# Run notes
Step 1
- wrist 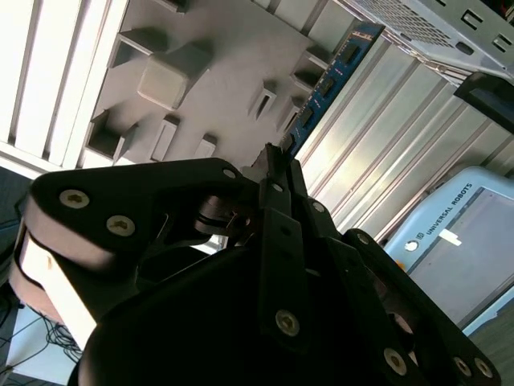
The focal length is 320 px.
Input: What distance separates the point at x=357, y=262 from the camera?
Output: 9.8 centimeters.
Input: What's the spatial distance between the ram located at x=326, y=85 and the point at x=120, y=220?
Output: 11.6 centimeters.
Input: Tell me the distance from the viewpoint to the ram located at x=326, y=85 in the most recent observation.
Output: 15.2 centimeters.
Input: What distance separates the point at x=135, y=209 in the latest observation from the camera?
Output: 8.2 centimeters.
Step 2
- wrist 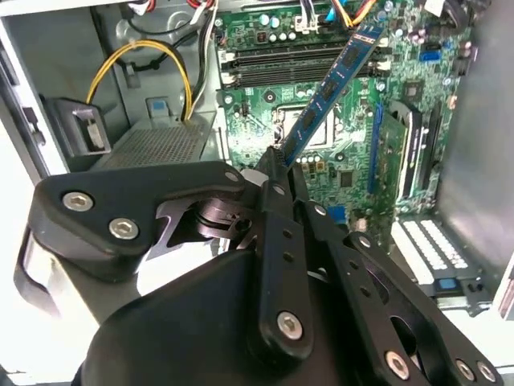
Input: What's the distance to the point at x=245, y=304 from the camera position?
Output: 7.5 centimeters.
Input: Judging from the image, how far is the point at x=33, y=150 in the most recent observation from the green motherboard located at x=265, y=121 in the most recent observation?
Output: 21.4 centimeters.
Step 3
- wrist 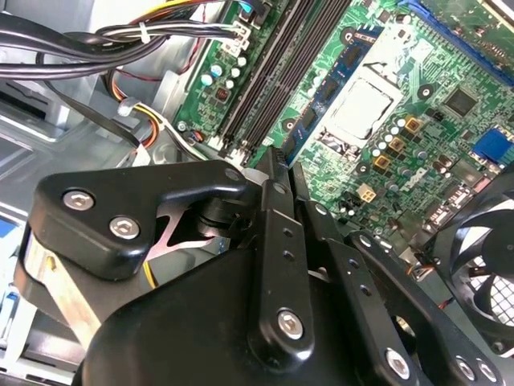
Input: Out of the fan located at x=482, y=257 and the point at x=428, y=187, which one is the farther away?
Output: The point at x=428, y=187.
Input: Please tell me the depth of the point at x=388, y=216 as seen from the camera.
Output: 29.7 centimeters.
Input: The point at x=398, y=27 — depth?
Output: 21.8 centimeters.
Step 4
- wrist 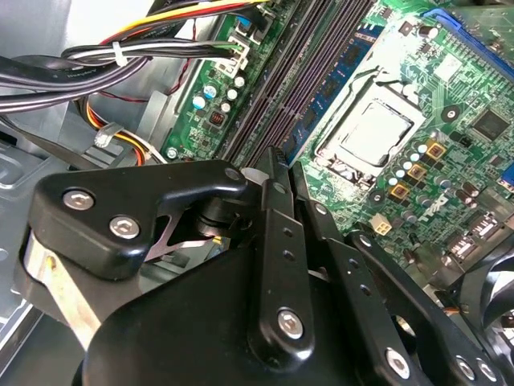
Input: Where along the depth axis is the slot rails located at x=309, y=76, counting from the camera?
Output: 19.4 centimeters.
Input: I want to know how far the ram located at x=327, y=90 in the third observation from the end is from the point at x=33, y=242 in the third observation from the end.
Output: 13.4 centimeters.
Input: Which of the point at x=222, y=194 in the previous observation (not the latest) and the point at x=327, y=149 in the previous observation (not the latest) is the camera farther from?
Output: The point at x=327, y=149 in the previous observation (not the latest).
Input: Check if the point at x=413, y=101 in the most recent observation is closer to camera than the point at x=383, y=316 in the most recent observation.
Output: No.
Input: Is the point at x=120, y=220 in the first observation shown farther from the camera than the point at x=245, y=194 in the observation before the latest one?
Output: No.
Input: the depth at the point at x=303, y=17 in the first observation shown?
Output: 30.9 centimeters.
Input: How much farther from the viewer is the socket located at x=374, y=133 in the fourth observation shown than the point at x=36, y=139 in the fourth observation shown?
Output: 6.4 centimeters.
